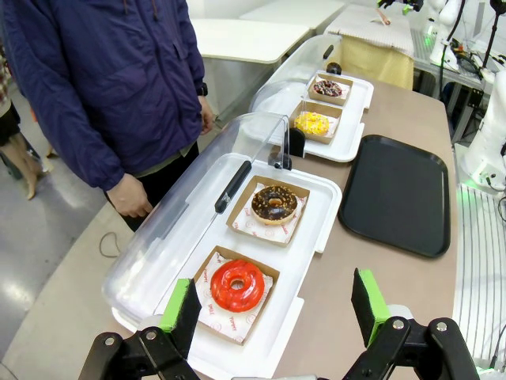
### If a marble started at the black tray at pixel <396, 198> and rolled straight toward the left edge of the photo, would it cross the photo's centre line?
yes

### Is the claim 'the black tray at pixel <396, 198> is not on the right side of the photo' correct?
no

